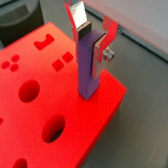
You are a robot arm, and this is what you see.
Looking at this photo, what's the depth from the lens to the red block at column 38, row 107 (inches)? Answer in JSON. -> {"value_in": 6.5}
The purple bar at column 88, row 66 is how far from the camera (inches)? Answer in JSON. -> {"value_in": 5.4}
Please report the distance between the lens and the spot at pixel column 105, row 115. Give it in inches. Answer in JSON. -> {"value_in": 6.5}
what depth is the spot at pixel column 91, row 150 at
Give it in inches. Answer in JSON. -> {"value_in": 7.3}
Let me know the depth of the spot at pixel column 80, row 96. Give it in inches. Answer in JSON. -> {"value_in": 7.0}
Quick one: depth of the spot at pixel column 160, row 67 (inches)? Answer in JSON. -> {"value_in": 11.1}
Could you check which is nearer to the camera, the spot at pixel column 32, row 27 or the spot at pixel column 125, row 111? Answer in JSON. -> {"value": "spot at pixel column 125, row 111"}
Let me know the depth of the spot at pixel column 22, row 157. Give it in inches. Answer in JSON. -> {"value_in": 5.2}
